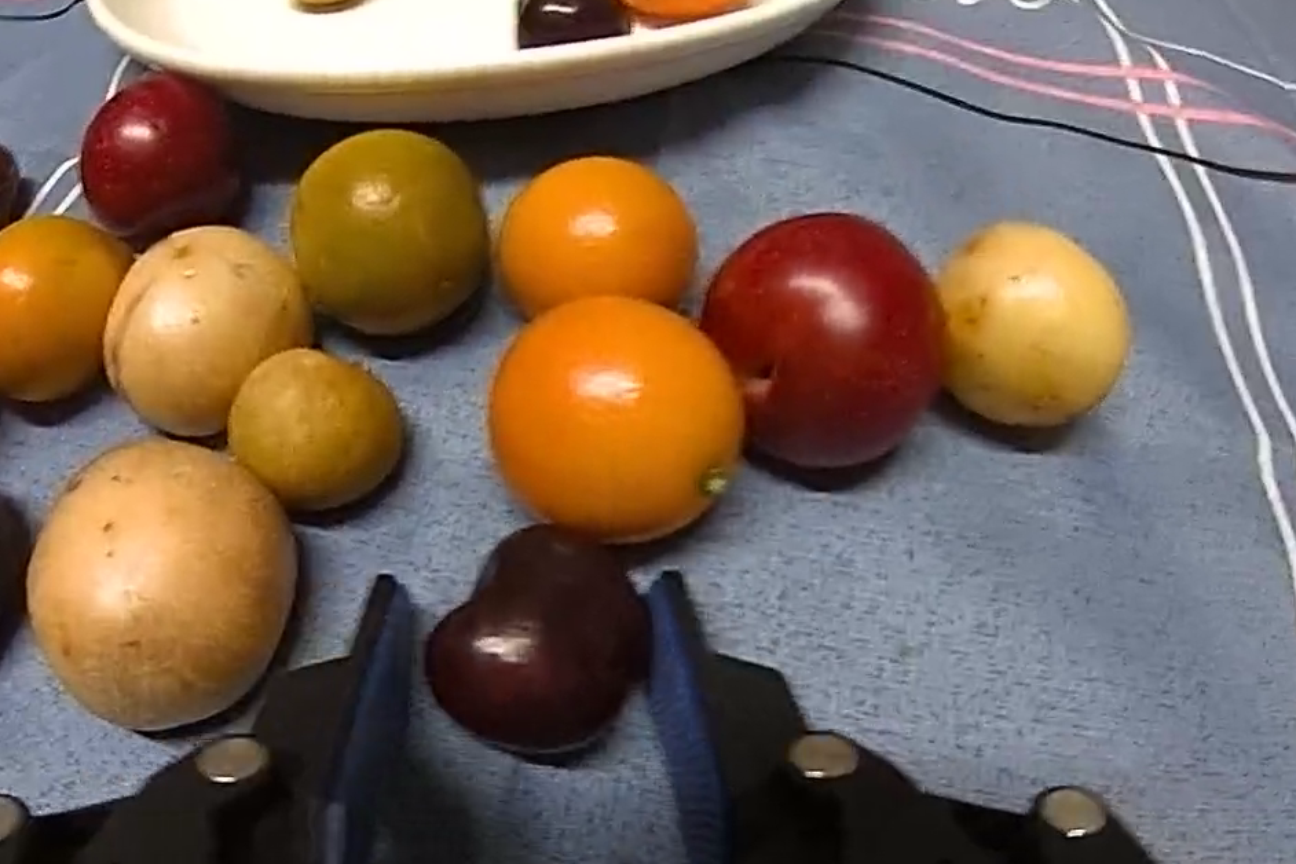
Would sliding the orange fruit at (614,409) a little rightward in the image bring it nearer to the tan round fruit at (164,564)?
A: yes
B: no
B
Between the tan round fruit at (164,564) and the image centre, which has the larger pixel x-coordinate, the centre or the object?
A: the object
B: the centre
B
